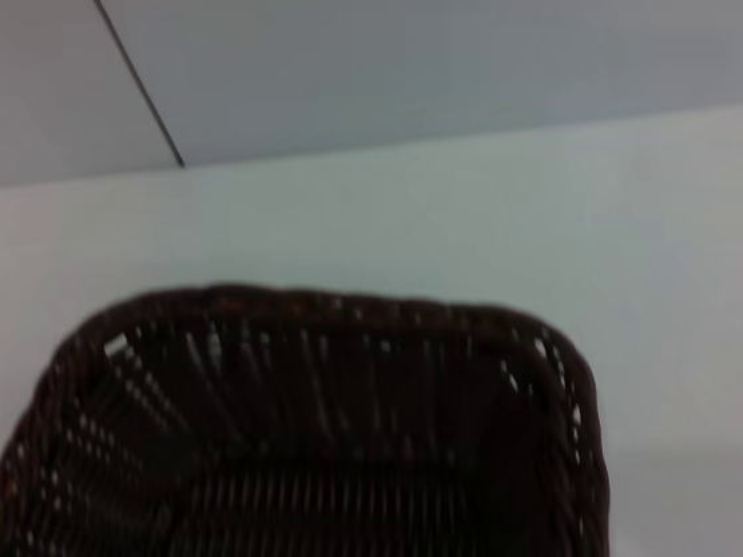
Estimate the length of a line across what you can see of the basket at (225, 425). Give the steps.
Physical size: about 20.1 cm
Edge pixels: (18, 426), (598, 426)
Size in the image = 598 - 18 = 580 px
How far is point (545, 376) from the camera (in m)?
0.27
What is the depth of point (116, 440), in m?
0.32
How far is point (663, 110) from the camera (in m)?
0.46
